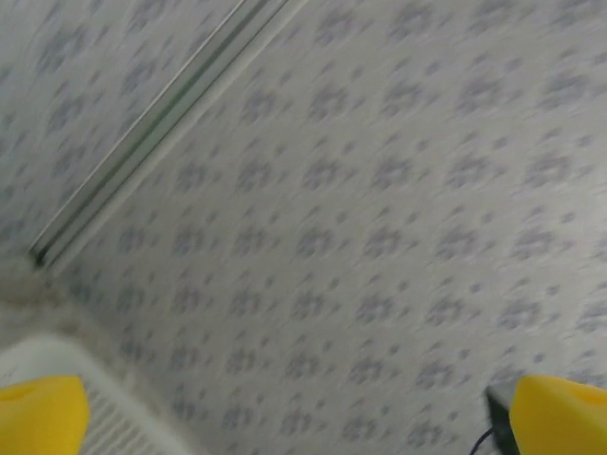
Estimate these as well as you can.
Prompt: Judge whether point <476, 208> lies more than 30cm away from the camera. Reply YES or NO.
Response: YES

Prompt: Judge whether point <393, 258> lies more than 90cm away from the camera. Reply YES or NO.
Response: NO

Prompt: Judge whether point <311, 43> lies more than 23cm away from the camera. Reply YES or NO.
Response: YES

